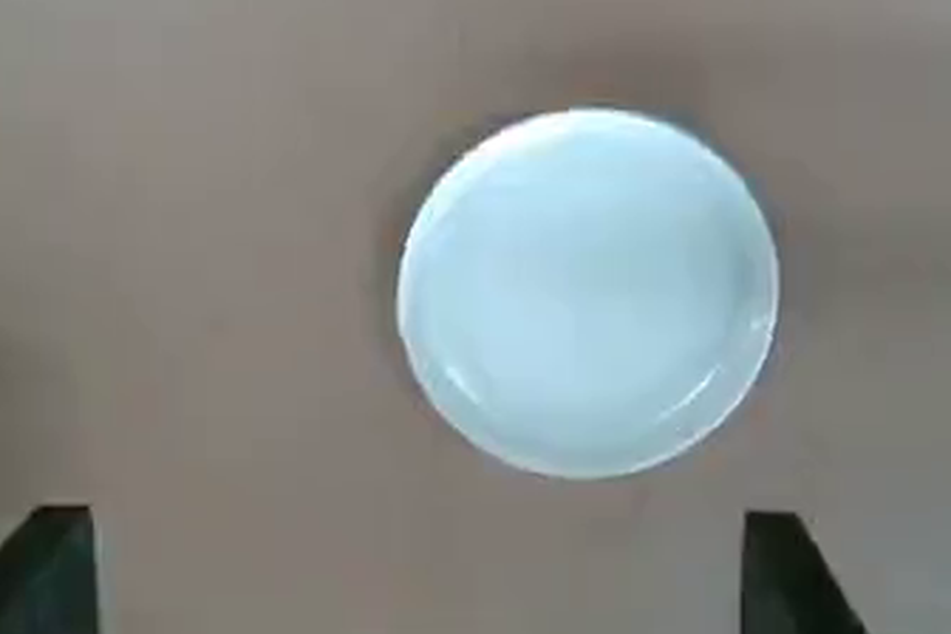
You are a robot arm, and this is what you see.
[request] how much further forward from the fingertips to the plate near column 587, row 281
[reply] I'd say 38.4 centimeters.
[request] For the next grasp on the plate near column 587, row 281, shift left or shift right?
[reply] The answer is right.
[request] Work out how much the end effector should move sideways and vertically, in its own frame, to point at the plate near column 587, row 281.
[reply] It's 5.3 centimeters to the right and 5.3 centimeters down.
